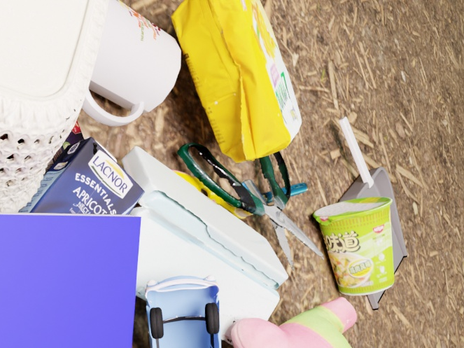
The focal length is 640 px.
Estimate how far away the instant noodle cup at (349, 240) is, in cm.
81.5
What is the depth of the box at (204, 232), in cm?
58.2
